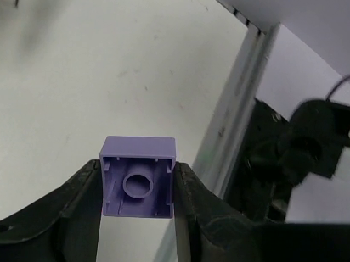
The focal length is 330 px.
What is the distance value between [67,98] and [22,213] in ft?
1.03

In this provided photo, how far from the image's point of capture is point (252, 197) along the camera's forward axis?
473 mm

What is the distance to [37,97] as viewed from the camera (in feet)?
1.19

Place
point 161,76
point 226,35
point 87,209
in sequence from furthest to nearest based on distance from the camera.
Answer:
point 226,35
point 161,76
point 87,209

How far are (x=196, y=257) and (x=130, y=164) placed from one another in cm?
6.9

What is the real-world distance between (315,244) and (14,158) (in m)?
0.35

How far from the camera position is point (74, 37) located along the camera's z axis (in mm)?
407

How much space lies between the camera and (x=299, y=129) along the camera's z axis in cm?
39.0

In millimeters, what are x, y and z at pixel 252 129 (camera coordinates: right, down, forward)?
(114, -2, 508)

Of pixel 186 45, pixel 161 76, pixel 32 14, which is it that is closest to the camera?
pixel 32 14

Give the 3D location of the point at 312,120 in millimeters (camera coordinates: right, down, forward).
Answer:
(155, -11, 388)

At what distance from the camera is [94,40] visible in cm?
42.1

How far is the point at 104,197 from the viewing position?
138 mm

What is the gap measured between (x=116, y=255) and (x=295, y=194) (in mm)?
307

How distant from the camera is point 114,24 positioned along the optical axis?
1.458 feet

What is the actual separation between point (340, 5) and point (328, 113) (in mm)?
284

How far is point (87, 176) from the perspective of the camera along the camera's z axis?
0.12 meters

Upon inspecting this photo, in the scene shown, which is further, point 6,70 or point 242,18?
point 242,18

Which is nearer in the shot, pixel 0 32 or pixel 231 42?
pixel 0 32

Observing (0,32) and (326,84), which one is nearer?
(0,32)

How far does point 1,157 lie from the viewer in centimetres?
32.5

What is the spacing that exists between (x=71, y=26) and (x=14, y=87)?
0.11 meters

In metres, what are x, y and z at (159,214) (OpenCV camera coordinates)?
(-0.007, 0.036, 0.144)
